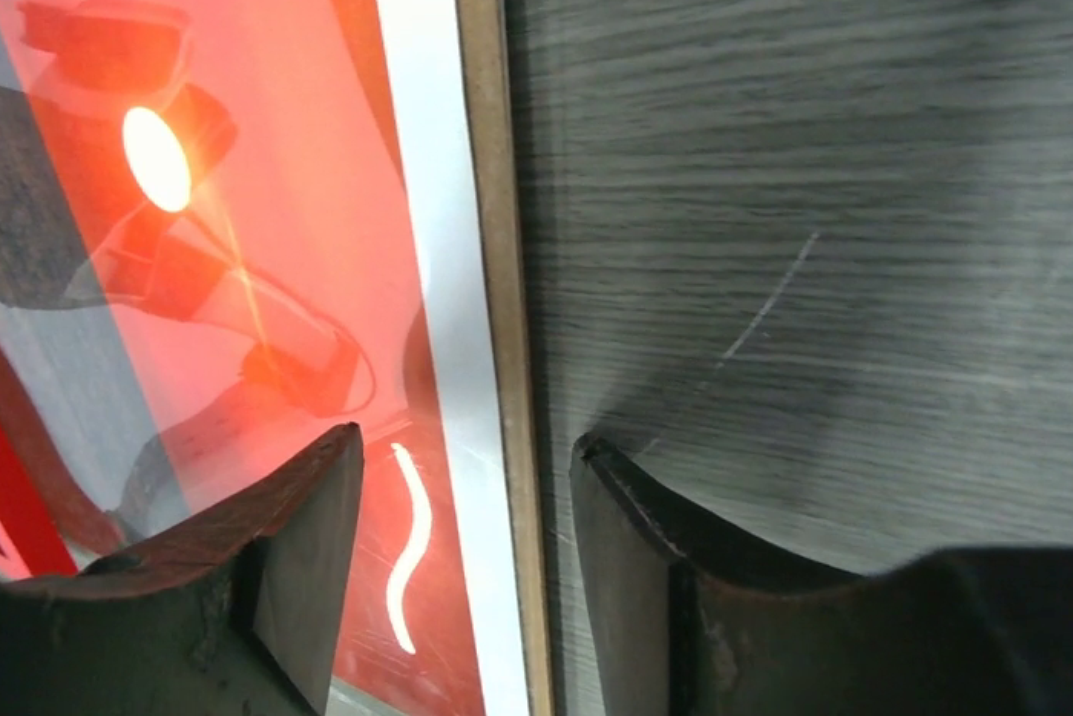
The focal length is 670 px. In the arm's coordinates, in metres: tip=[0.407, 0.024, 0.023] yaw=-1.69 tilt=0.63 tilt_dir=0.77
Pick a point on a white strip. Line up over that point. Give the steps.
White strip: pixel (429, 65)
Spot straight below the gripper: (481, 428)
Offset right in the image ≈ -0.009 m
Offset up in the image ≈ 0.077 m
Image right, in the arm's axes = (cos(yaw), sin(yaw)) = (cos(-1.69), sin(-1.69)) = (-0.119, -0.993)
Image up, in the arm's axes = (-sin(yaw), cos(yaw)) = (0.993, -0.119)
Move = offset right * image right + offset up * image up = -0.009 * (-0.119, -0.993) + 0.077 * (0.993, -0.119) = (0.078, 0.000) m
New position = tip + move = (0.407, 0.024) + (0.078, 0.000) = (0.485, 0.024) m
Distance to move = sqrt(0.078^2 + 0.000^2) = 0.078 m
Lined up already (within 0.02 m)? 0.078 >= 0.02, so no
